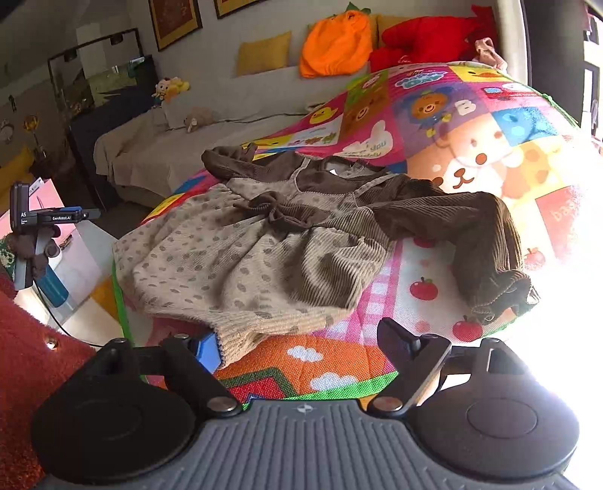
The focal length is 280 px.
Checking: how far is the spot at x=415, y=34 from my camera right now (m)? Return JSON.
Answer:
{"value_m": 0.745}
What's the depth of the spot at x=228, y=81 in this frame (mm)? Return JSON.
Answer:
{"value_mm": 1492}
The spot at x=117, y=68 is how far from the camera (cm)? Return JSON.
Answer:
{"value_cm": 179.9}
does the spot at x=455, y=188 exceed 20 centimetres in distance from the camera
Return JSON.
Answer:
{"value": true}
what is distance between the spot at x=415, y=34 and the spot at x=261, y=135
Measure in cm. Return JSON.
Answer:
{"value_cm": 75.9}
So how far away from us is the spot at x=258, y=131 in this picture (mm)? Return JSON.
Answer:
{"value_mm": 1154}
